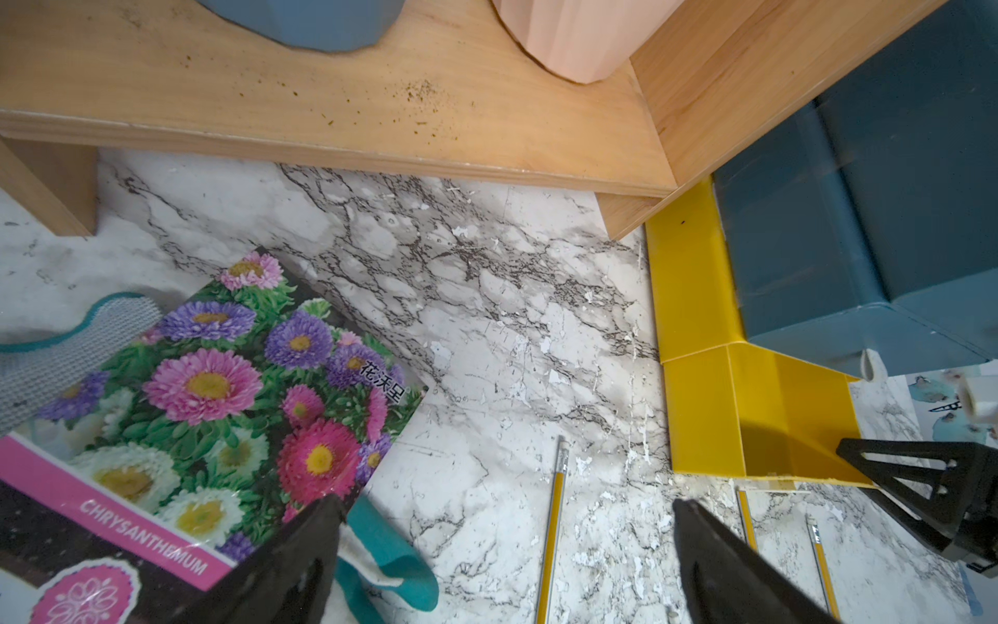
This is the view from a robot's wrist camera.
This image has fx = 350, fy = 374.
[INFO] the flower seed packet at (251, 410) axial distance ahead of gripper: 2 in
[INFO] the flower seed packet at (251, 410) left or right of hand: left
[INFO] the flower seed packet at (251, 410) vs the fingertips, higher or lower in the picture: higher
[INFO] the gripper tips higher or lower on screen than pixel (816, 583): higher
